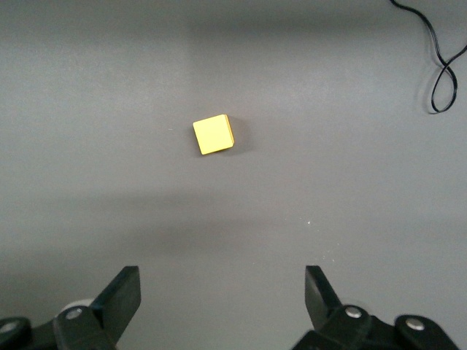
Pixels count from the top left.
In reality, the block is 5.5 centimetres wide.
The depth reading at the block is 42.5 centimetres.
